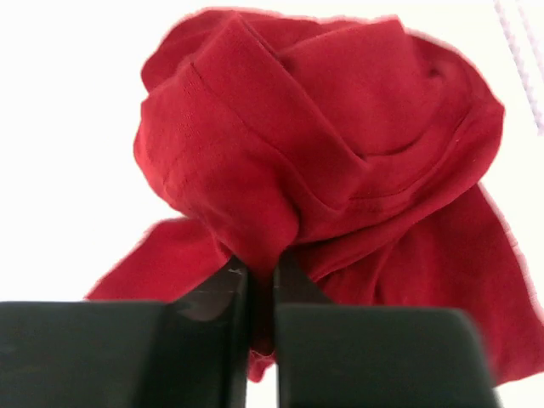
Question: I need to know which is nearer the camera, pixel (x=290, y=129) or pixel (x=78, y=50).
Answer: Comparing pixel (x=290, y=129) with pixel (x=78, y=50), the nearer to the camera is pixel (x=290, y=129).

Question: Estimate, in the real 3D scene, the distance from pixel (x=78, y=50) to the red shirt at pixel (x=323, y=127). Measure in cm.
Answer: The segment joining pixel (x=78, y=50) and the red shirt at pixel (x=323, y=127) has a length of 21.8cm.

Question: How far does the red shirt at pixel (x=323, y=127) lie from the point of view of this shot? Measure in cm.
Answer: The red shirt at pixel (x=323, y=127) has a depth from the camera of 11.4cm.

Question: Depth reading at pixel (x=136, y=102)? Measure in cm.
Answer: The distance from the camera to pixel (x=136, y=102) is 24.5cm.

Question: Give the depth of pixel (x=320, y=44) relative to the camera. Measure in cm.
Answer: The distance from the camera to pixel (x=320, y=44) is 12.1cm.

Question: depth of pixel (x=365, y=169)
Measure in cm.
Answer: From where the picture was taken, pixel (x=365, y=169) is about 12.0cm away.

